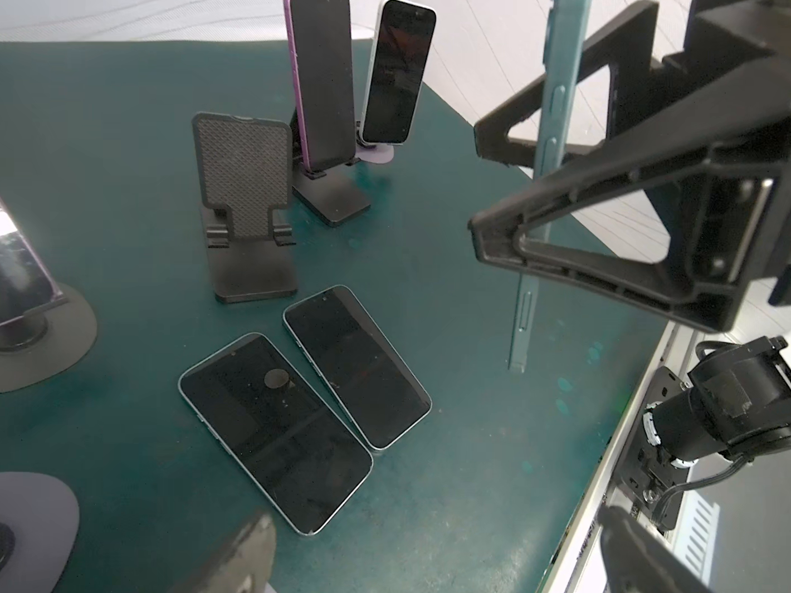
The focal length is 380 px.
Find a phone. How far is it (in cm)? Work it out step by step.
Pixel: (287, 439)
Endpoints: (213, 354), (343, 504)
Size in pixels = √((343 − 213)² + (504 − 354)²) = 198 px
Physical size ≈ 14.8 cm
Distance from the camera = focal length × physical size ÷ size in pixels = 380 × 14.8 ÷ 198 = 28.4 cm
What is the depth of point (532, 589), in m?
0.295
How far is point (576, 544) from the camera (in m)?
0.328
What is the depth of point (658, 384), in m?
0.470
